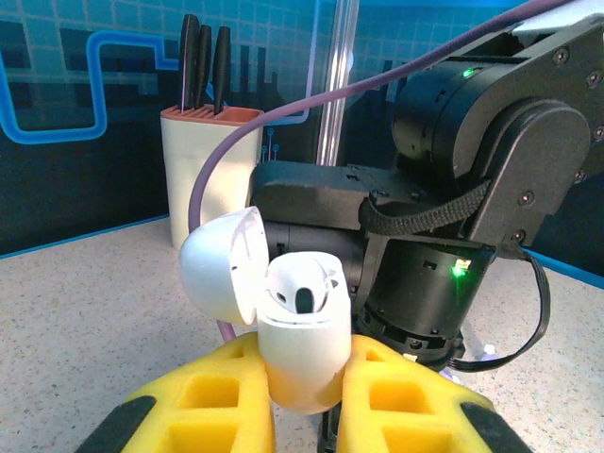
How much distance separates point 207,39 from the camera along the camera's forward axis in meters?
0.538

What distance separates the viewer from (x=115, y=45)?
21.39 inches

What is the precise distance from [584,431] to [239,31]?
75.7cm

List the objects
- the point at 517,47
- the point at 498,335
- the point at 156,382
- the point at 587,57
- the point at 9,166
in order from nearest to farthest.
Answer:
the point at 156,382, the point at 587,57, the point at 517,47, the point at 498,335, the point at 9,166

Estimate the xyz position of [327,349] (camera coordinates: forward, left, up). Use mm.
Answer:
(71, -5, -24)

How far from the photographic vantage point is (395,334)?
189mm

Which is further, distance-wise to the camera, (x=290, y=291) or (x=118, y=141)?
(x=118, y=141)

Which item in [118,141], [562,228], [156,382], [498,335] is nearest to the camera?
[156,382]

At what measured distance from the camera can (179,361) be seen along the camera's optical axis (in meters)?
0.366

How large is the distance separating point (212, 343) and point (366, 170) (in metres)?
0.289

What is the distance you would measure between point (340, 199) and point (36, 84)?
0.535m

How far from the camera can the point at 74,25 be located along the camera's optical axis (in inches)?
19.60

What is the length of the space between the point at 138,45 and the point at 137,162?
0.609 ft

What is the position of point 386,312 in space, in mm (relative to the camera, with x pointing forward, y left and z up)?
(186, -43, -44)

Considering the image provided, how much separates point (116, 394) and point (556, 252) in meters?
0.741

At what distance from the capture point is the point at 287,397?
0.076 m

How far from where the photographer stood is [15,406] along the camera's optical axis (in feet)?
1.003

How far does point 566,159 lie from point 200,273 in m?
0.132

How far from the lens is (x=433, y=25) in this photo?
728 millimetres

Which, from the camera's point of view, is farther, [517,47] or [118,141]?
[118,141]

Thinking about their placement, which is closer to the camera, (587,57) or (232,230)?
(232,230)

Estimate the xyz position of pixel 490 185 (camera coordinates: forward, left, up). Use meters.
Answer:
(0.133, -0.069, 0.015)

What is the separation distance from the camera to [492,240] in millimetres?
144
